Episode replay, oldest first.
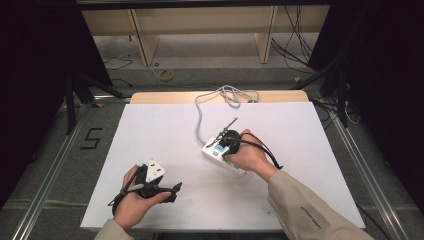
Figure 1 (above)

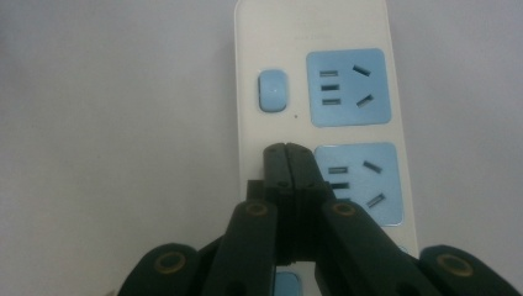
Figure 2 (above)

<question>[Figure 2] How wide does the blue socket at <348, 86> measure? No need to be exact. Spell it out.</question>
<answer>three centimetres</answer>
